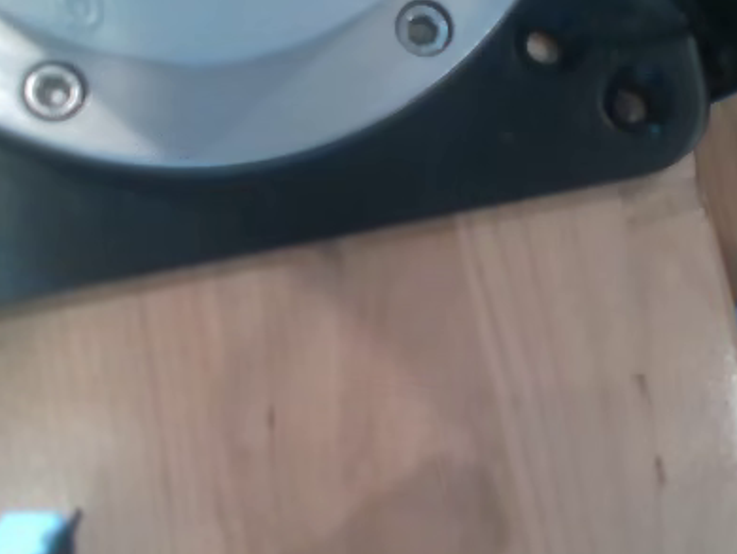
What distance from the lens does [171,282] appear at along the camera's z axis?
0.182 metres

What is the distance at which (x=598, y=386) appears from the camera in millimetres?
186

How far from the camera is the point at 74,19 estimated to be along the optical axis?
0.126 meters

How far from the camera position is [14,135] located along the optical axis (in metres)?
0.161

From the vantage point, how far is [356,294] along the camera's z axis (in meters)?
0.184

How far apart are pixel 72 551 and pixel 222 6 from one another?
2.41 inches

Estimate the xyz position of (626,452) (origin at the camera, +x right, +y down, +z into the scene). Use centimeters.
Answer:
(4.2, 2.8, 18.6)

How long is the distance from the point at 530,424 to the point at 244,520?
0.047 meters

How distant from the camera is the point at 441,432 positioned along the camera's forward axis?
0.184 meters

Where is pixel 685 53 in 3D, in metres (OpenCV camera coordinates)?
(0.052, -0.036, 0.185)

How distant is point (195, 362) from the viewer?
18.2 cm

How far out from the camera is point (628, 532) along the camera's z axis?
0.608 ft

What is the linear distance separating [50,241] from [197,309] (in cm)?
2.4

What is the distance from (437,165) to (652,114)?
37mm

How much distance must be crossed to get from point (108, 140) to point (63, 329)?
3.3cm

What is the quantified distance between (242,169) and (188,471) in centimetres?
4.8

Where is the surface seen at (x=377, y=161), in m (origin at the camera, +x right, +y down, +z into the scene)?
(0.001, -0.017, 0.170)

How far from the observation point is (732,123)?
1.070 m
